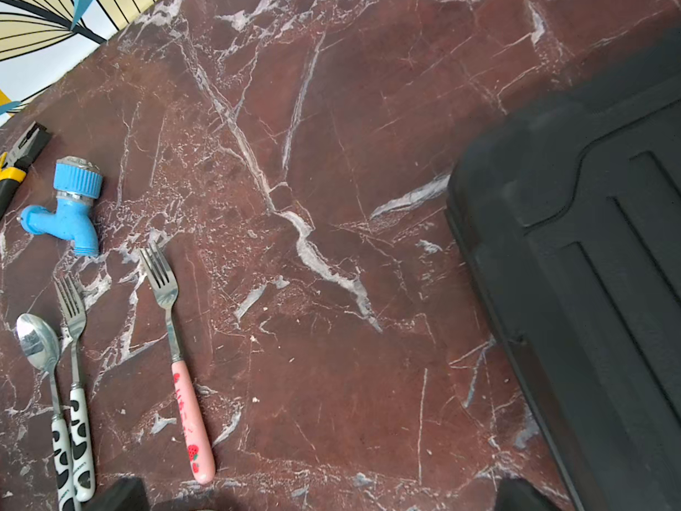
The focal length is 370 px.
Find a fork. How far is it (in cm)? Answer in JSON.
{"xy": [154, 263], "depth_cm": 32.0}
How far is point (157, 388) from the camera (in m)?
0.296
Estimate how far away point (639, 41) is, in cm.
21.7
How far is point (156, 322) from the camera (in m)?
0.310
